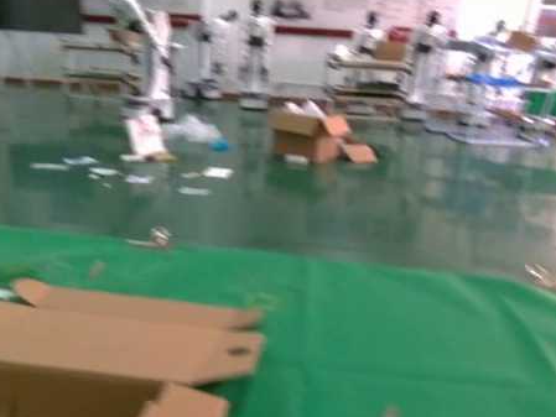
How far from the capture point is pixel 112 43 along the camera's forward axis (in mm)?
5874

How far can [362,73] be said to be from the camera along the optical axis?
5.508 m

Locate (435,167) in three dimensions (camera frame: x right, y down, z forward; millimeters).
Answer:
(1340, -342, 4194)

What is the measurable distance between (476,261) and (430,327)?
2.145 meters

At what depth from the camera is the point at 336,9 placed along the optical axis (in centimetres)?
573.5

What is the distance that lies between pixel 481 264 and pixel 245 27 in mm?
4261

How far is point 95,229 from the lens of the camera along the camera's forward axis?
2.607 m

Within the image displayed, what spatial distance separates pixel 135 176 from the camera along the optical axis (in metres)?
3.506

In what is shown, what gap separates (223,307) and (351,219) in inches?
97.92

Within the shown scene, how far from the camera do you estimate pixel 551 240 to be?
2853 mm

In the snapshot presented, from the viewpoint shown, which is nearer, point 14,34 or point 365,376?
point 365,376

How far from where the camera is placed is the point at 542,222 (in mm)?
3126

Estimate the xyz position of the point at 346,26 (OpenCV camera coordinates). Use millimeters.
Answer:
(784, -2093, 5778)

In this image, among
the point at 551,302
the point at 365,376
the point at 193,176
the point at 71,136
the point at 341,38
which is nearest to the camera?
the point at 365,376

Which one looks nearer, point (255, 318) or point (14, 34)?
point (255, 318)

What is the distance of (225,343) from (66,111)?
541.2 centimetres

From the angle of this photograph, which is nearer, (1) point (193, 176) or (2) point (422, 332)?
(2) point (422, 332)

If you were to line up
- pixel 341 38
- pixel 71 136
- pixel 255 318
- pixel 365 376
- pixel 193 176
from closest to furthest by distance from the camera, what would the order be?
pixel 365 376
pixel 255 318
pixel 193 176
pixel 71 136
pixel 341 38

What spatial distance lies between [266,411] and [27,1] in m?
6.687

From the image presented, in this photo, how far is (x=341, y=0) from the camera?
5.706m

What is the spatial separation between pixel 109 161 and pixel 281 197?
1438mm

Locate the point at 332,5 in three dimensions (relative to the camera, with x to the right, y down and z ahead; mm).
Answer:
(620, -2312, 5729)

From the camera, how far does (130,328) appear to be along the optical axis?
51.9 cm
